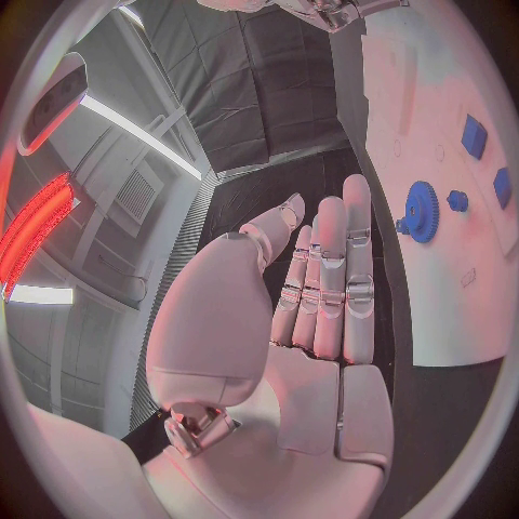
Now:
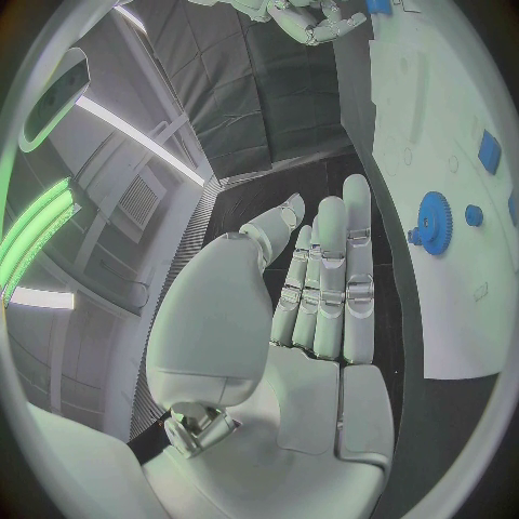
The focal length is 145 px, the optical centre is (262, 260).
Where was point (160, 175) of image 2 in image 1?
[158, 169]
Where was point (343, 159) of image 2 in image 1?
[339, 153]
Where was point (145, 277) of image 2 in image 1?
[143, 271]
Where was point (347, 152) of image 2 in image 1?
[343, 147]
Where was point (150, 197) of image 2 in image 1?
[148, 191]
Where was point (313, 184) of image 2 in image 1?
[310, 177]
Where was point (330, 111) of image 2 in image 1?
[327, 105]
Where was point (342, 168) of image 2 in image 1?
[339, 162]
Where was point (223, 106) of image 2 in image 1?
[220, 100]
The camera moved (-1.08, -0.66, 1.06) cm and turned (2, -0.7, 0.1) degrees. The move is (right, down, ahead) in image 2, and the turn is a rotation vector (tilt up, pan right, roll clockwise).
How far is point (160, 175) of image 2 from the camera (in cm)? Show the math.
Match in image 1: (158, 169)
Lens distortion: too large to triangulate
Depth ~ 171.2 cm
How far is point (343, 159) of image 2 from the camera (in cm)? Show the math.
Match in image 1: (339, 153)
Lens distortion: too large to triangulate
Depth ~ 93.4 cm
